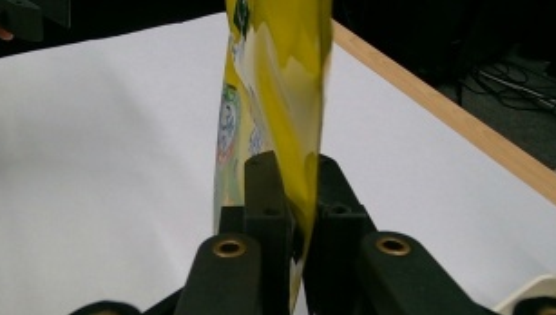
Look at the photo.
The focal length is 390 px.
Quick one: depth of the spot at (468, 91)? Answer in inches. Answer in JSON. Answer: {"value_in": 68.3}
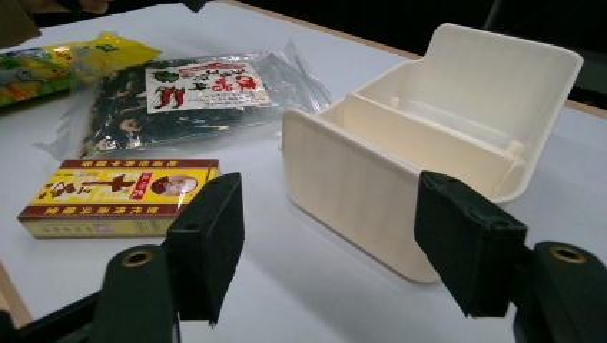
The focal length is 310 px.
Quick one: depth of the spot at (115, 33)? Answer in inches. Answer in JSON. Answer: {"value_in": 18.7}
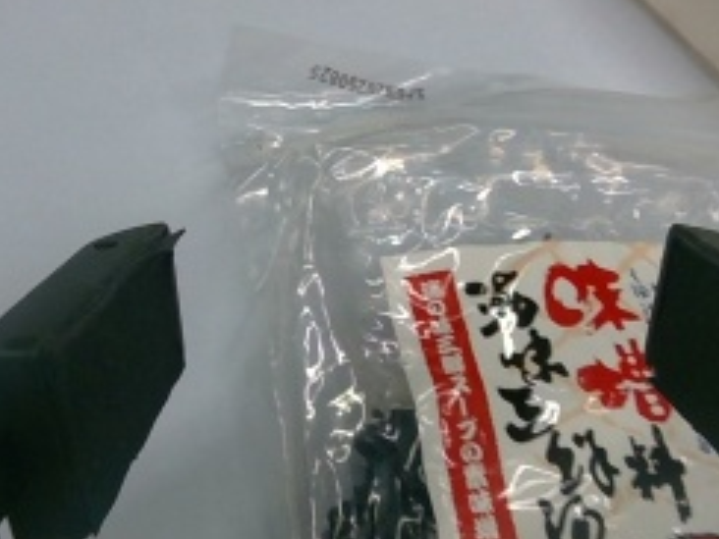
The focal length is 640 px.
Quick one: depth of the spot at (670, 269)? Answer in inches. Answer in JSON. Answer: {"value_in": 3.9}
